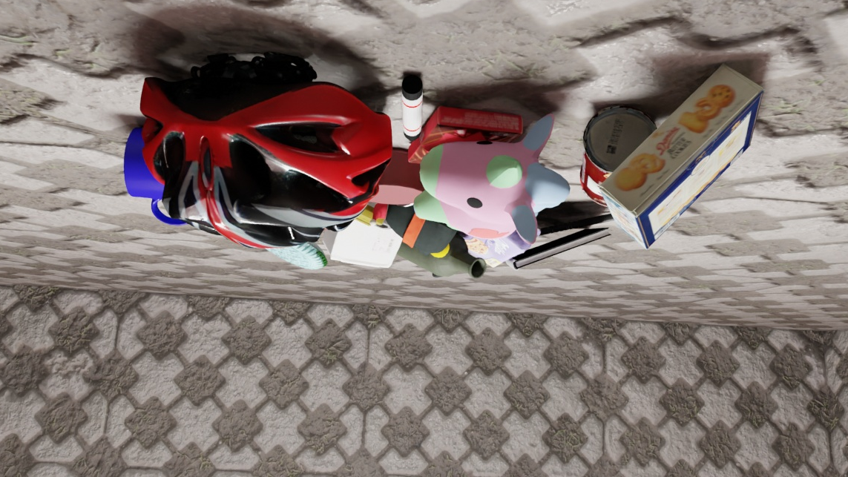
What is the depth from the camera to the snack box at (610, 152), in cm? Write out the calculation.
Edge pixels: (639, 110), (585, 193)
Real size parallel to the image plane ≈ 10.0 cm
Size in pixels = √((639 − 585)² + (193 − 110)²) = 99 px
Focal length ≈ 680 px
Distance = focal length × real size ÷ size in pixels = 680 × 10.0 ÷ 99 = 68.7 cm
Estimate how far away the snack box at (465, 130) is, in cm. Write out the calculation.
Edge pixels: (409, 146), (522, 119)
Real size parallel to the image plane ≈ 12.5 cm
Size in pixels = √((522 − 409)² + (146 − 119)²) = 116 px
Distance = focal length × real size ÷ size in pixels = 680 × 12.5 ÷ 116 = 73.3 cm
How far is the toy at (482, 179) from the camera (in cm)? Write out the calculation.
Edge pixels: (420, 183), (568, 184)
Real size parallel to the image plane ≈ 15.2 cm
Size in pixels = √((568 − 420)² + (184 − 183)²) = 148 px
Distance = focal length × real size ÷ size in pixels = 680 × 15.2 ÷ 148 = 69.8 cm
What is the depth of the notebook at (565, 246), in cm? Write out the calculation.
Edge pixels: (509, 264), (607, 228)
Real size parallel to the image plane ≈ 16.7 cm
Size in pixels = √((607 − 509)² + (264 − 228)²) = 104 px
Distance = focal length × real size ÷ size in pixels = 680 × 16.7 ÷ 104 = 109.2 cm
